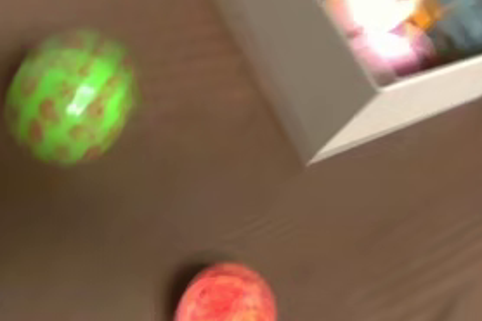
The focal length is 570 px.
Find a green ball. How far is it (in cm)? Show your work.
Pixel: (71, 92)
Edge pixels: (20, 69), (124, 125)
Size in the image = √((124 − 20)² + (125 − 69)²) = 118 px
Actual size ≈ 6.2 cm
Depth = focal length × actual size ÷ size in the image = 570 × 6.2 ÷ 118 = 29.9 cm
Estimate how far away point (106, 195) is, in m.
0.34
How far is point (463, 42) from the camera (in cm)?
40.4
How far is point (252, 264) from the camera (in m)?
0.34
